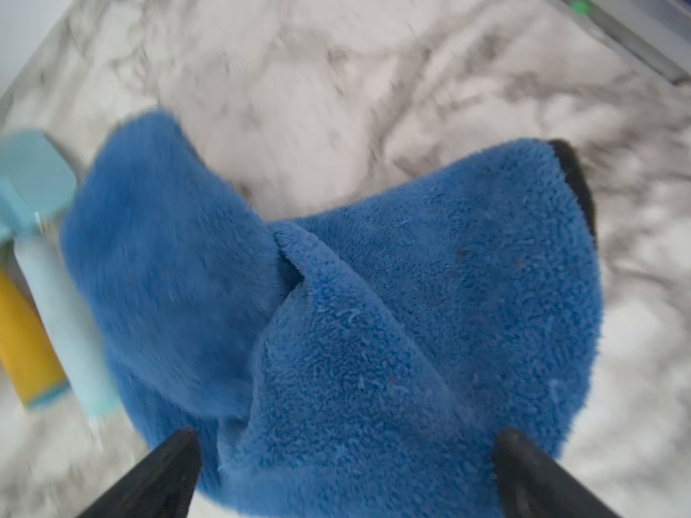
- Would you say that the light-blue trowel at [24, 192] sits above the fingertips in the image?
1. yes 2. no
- 1.
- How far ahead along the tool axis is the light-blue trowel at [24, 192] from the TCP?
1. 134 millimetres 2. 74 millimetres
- 1.
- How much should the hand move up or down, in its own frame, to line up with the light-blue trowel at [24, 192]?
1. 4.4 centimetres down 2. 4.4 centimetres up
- 2.
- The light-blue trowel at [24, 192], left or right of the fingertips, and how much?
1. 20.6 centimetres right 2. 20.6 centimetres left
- 2.
